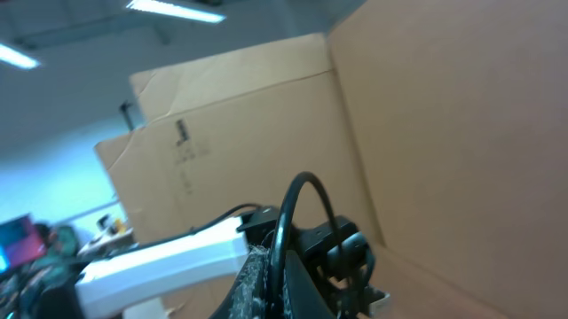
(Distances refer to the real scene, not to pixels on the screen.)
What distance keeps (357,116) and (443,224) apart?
1.271 ft

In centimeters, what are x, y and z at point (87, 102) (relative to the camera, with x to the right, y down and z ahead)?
(-223.6, -64.7, 328.9)

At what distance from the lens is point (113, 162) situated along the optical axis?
30.67 inches

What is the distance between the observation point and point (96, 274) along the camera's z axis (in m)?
0.317

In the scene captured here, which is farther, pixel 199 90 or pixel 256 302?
pixel 199 90

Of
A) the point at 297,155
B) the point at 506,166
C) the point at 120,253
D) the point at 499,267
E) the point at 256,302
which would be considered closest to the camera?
the point at 256,302

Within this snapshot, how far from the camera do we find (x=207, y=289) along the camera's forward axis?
0.927 metres

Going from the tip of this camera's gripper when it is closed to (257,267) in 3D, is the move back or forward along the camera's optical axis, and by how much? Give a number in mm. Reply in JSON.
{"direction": "back", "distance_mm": 18}

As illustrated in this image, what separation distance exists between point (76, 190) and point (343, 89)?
3532 mm

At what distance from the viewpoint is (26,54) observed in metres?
3.120

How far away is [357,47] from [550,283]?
642mm

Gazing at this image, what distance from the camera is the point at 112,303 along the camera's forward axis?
0.313 meters

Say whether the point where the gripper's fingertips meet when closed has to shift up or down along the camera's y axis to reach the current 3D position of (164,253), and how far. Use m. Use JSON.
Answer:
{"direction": "down", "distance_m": 0.075}

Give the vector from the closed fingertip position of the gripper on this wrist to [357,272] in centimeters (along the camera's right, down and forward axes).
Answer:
(9.4, 10.7, 26.1)

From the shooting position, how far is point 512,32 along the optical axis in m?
0.411

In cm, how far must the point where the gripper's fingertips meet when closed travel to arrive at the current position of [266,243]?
24.6

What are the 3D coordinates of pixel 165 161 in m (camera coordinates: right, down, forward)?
(-0.330, 0.010, 0.818)

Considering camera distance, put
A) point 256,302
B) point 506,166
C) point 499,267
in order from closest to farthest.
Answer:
point 256,302 → point 506,166 → point 499,267

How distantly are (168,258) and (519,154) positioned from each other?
54.3cm

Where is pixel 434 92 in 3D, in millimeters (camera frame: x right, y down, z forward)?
(309, -133, 578)

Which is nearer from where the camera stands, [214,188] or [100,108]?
[214,188]

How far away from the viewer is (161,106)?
806 millimetres

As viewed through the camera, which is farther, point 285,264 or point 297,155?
point 297,155

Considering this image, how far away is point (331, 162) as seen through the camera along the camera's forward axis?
3.184 feet

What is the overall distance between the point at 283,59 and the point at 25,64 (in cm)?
361.6

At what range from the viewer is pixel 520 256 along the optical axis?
519 millimetres

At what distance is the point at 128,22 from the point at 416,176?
3685mm
